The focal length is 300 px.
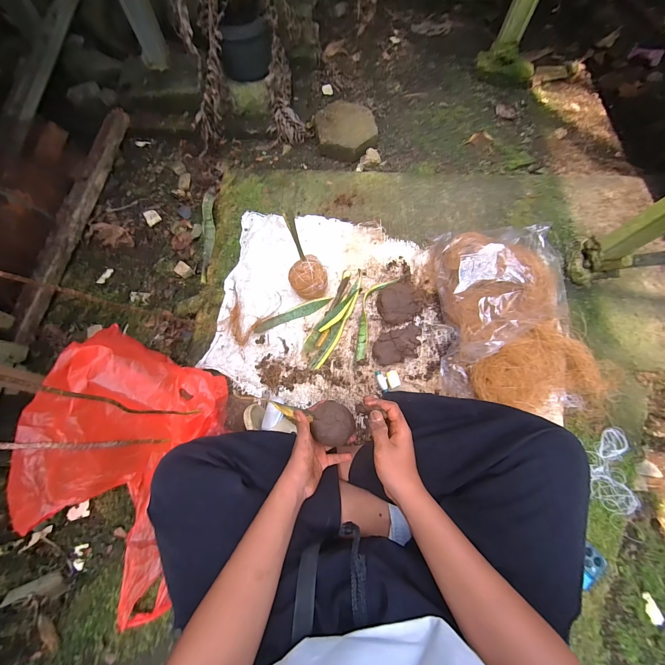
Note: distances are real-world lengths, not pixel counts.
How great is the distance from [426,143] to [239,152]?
0.638 m

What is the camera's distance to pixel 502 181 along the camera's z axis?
3.096ft

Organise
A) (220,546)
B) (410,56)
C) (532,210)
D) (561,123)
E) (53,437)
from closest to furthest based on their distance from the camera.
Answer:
(220,546) → (53,437) → (532,210) → (561,123) → (410,56)

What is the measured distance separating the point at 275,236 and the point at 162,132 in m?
0.631

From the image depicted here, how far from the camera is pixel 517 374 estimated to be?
67.1 centimetres

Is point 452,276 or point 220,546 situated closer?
point 220,546

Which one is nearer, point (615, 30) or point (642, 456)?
point (642, 456)

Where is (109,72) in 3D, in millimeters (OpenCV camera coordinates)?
(-797, -927, 1087)

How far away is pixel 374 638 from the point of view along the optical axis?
13.37 inches

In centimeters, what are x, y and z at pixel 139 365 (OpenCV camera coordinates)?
(-36.0, 6.2, 56.9)

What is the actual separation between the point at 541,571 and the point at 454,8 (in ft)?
6.010

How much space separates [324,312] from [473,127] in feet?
2.947

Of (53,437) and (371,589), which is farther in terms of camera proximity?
(53,437)

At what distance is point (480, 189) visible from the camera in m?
0.926

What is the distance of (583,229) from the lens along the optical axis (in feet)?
2.906

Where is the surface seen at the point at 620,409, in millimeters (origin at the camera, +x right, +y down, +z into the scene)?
(667, 178, 705)

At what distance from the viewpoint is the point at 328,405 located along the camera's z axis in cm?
49.9

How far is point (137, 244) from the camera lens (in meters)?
0.898

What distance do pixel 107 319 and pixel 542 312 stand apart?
3.514 feet

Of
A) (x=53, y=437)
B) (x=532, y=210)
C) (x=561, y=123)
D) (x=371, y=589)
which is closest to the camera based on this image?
(x=371, y=589)

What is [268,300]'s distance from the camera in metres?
0.783

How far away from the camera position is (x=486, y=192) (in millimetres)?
923

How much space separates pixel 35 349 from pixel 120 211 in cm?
46.2
